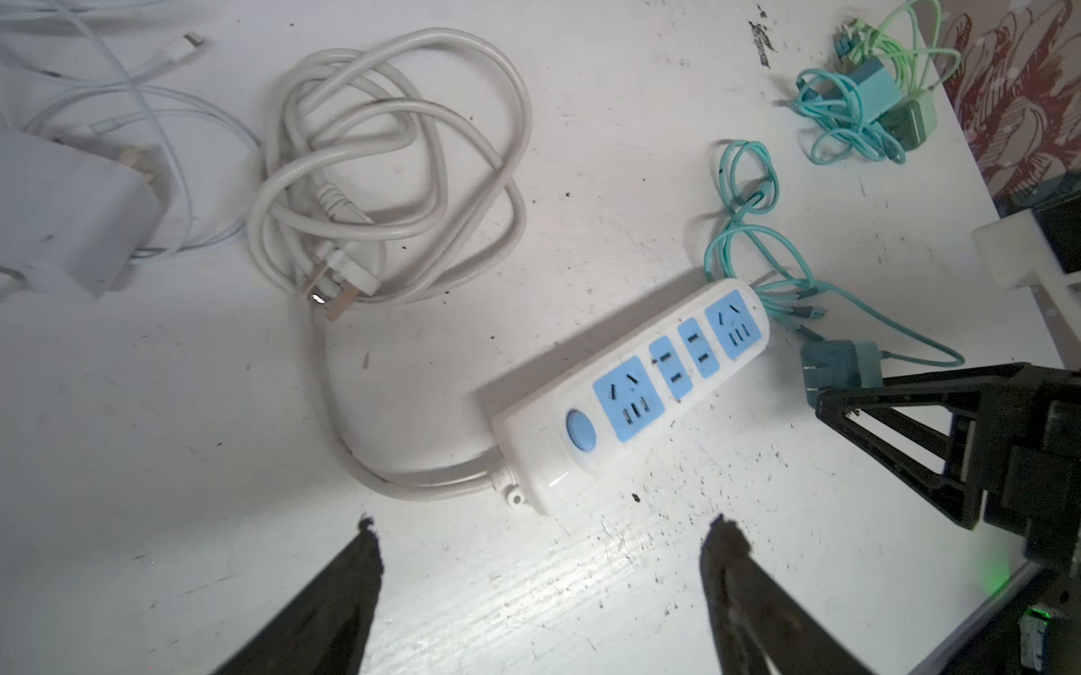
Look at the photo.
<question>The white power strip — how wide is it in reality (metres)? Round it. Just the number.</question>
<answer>0.05</answer>
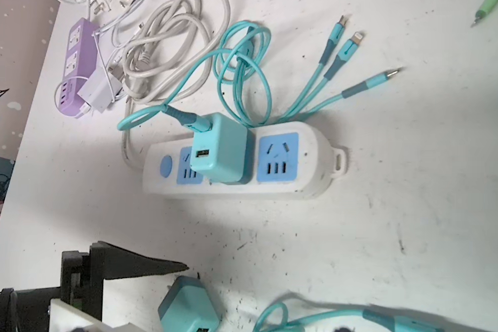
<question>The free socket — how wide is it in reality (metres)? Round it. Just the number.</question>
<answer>0.03</answer>
